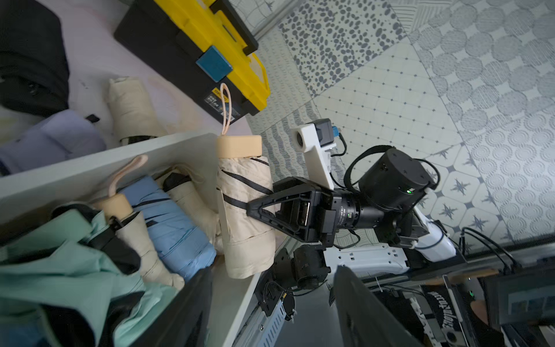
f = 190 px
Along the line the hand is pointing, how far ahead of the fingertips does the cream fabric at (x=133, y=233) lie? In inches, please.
3.8 in

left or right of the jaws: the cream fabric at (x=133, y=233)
left

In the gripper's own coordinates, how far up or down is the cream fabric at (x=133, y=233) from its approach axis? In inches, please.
down: 2.6 in

